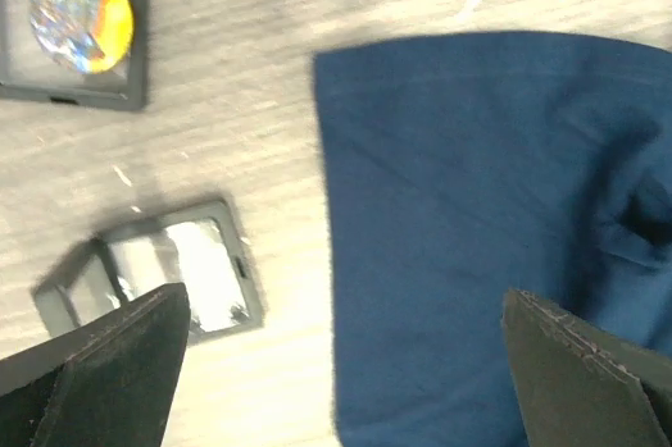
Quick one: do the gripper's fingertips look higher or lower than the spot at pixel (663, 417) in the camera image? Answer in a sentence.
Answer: The gripper's fingertips are higher in the camera image.
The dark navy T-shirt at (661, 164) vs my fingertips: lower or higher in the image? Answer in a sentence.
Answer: The dark navy T-shirt at (661, 164) is higher in the image.
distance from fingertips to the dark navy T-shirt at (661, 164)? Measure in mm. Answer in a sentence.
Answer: Right now, the dark navy T-shirt at (661, 164) is 210 mm from the gripper tips.
